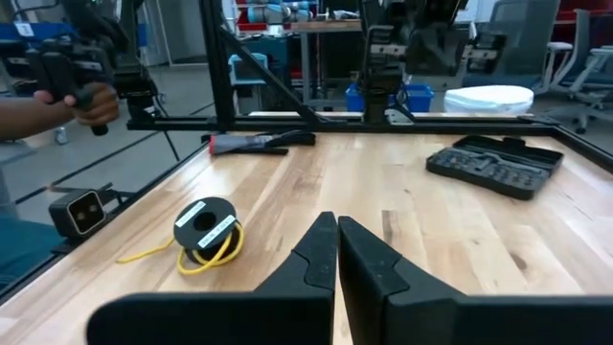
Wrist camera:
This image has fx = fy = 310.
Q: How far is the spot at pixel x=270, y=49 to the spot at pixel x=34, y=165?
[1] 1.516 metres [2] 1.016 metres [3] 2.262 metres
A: 3
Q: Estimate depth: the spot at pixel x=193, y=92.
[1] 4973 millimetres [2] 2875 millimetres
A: 1
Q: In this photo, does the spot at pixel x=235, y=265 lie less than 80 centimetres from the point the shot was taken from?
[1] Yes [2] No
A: 1
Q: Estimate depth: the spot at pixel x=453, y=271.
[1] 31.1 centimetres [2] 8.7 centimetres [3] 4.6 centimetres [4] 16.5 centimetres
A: 1
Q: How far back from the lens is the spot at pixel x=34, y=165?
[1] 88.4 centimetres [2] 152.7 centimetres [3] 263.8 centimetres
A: 3
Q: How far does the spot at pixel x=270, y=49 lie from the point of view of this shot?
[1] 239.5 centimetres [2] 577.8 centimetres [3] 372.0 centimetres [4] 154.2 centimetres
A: 1
